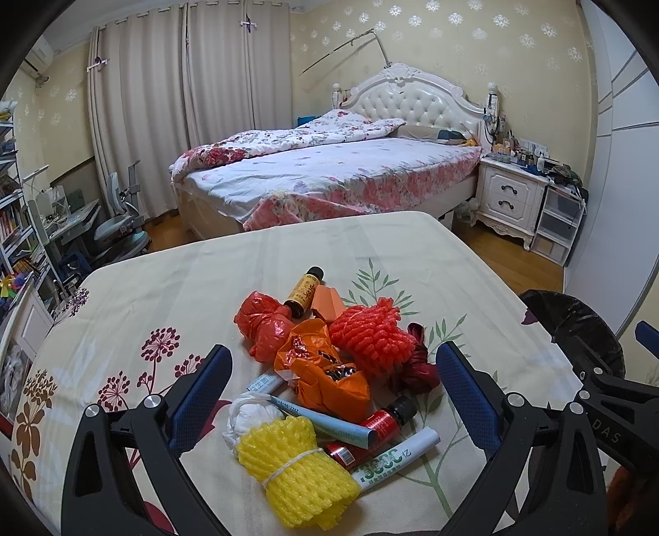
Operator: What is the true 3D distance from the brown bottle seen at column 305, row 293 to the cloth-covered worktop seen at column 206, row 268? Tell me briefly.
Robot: 7.5 in
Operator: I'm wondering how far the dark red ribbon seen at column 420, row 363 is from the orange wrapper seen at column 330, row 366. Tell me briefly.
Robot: Roughly 2.9 in.
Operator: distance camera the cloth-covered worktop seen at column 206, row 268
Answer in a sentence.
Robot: The depth is 14.0 in.
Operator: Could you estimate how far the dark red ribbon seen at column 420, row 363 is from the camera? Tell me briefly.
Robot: Maybe 7.3 in.
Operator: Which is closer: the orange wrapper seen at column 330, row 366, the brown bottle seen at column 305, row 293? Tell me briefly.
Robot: The orange wrapper, I think.
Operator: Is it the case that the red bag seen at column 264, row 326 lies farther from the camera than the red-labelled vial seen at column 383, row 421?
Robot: Yep.
